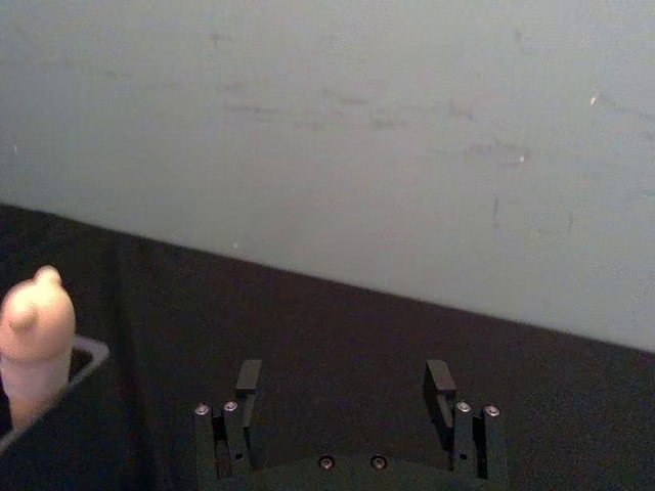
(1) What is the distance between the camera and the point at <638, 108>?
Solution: 0.297 metres.
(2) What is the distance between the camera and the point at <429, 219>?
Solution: 0.376 metres.
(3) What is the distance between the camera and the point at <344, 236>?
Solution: 0.407 metres.
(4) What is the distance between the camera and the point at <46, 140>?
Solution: 0.458 metres.
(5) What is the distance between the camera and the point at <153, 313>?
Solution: 0.347 metres.
